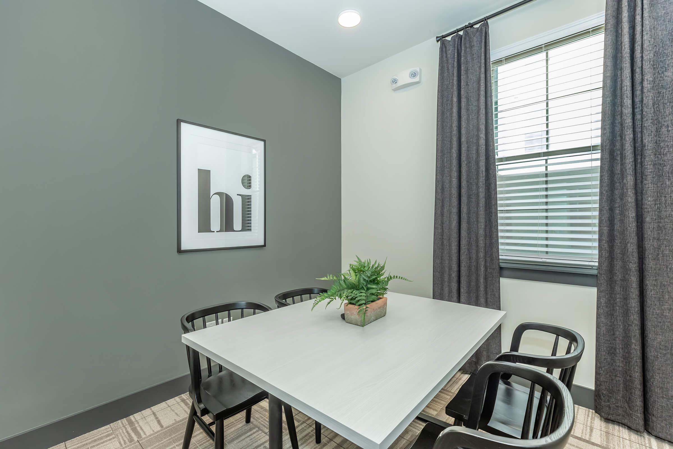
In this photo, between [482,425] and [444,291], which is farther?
[444,291]

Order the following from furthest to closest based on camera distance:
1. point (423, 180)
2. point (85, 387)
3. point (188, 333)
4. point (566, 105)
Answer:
point (423, 180) → point (566, 105) → point (85, 387) → point (188, 333)

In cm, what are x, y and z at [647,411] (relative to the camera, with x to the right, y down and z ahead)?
(177, 106, 174)

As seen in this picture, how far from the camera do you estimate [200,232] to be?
233 centimetres

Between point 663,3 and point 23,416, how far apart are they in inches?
163

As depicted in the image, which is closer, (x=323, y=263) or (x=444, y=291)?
(x=444, y=291)

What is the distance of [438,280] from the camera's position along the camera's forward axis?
260cm

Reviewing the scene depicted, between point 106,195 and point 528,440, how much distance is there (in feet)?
7.60

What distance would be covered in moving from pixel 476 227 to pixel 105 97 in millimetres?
2706

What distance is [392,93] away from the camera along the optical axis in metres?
3.10

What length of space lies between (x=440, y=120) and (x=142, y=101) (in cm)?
225

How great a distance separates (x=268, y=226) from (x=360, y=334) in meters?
1.66

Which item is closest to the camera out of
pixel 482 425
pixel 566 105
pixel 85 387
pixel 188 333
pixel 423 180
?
pixel 482 425

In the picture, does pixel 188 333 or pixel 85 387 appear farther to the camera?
pixel 85 387

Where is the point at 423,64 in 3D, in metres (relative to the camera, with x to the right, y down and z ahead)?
(0.81, -1.49, 2.86)

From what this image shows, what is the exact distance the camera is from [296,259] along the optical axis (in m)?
3.08

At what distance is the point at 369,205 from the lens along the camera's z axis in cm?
334

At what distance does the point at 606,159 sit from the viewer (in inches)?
73.8

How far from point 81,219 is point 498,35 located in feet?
10.6

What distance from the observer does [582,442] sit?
1.69 meters

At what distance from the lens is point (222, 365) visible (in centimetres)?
118

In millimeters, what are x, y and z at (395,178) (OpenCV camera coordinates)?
(595, -470, 3102)

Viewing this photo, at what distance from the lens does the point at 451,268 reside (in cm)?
249
